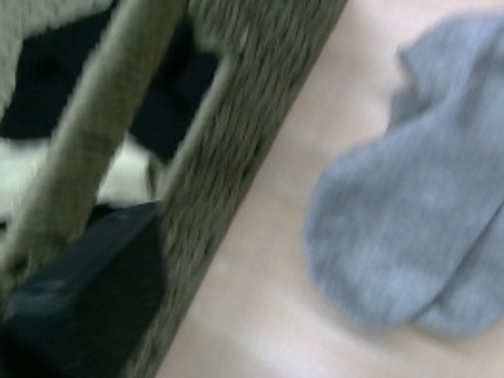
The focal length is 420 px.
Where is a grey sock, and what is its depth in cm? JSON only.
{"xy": [411, 193], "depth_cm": 18.3}
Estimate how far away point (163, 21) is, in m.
0.124
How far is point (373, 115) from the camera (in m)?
0.217
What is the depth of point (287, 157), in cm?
22.4
